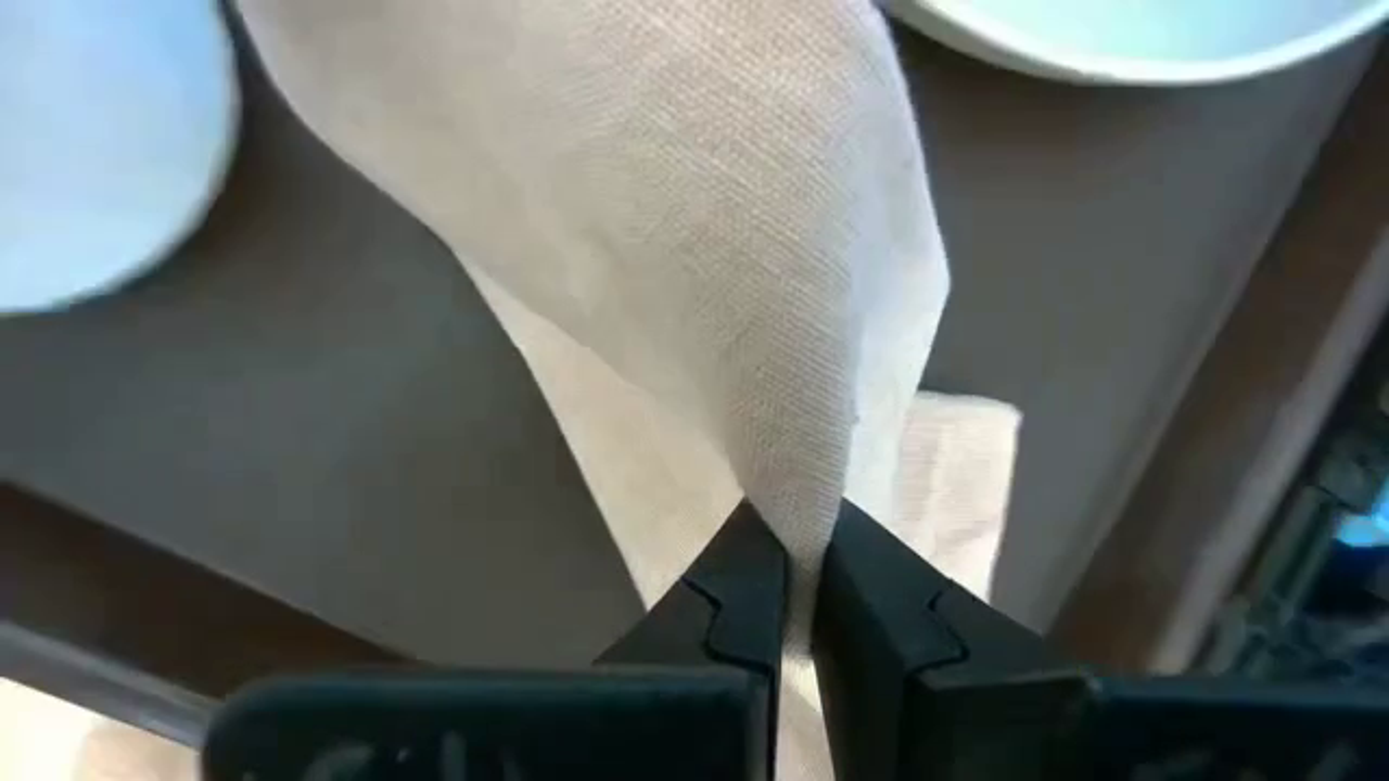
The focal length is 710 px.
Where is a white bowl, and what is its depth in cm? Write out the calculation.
Position in the image: (1097, 42)
Edge pixels: (943, 42), (1344, 42)
Span in pixels = 1344 - 943 = 401 px
True span: about 9.3 cm
Depth = focal length * true span / span in pixels = 710 * 9.3 / 401 = 16.5 cm
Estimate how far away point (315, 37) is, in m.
0.125
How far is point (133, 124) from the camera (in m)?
0.130
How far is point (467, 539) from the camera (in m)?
0.151
